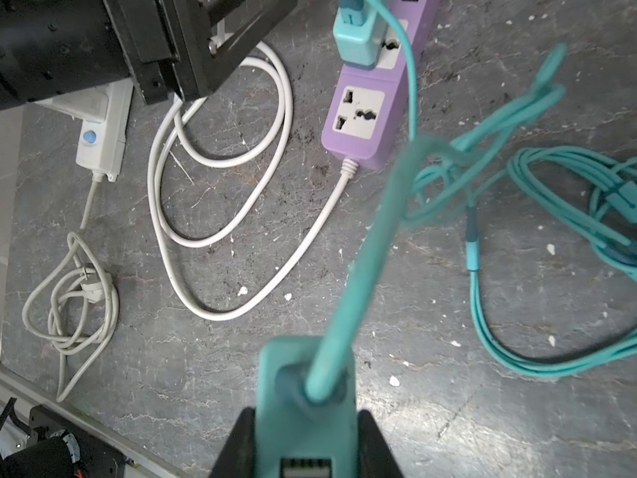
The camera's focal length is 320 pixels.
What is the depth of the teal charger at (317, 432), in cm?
7.9
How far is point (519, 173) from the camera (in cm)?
20.7
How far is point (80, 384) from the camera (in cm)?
43.5
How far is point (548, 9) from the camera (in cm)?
22.4
